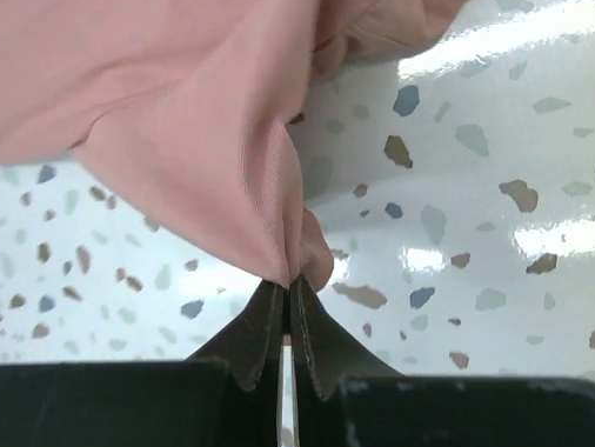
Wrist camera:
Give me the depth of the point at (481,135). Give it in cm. 22.5 centimeters
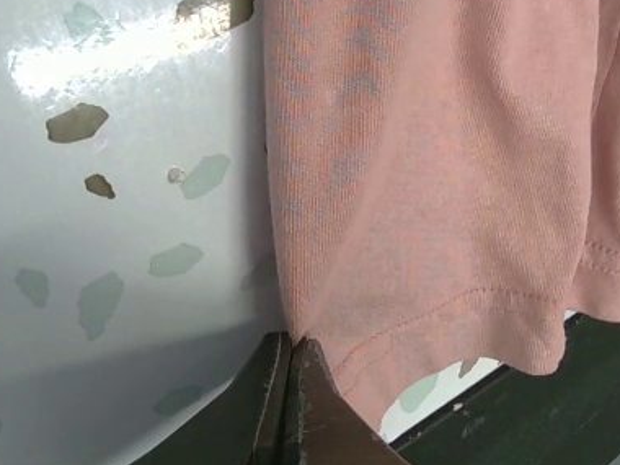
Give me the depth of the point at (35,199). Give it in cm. 11.0 centimeters
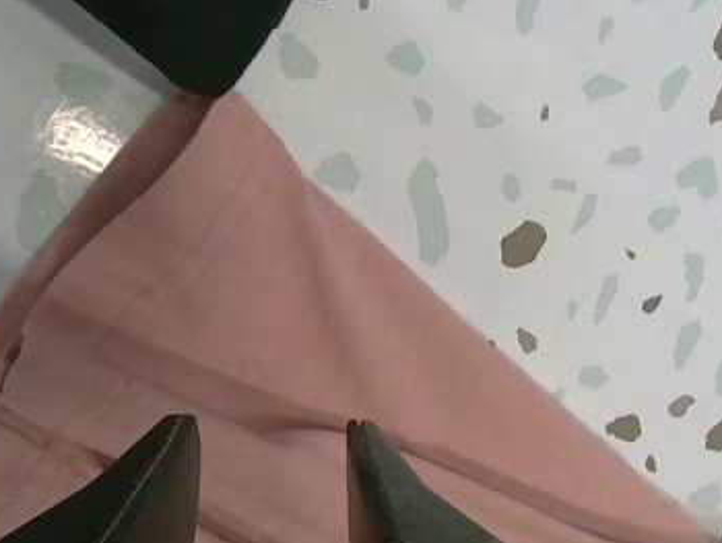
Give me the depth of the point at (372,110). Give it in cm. 22.9 centimeters
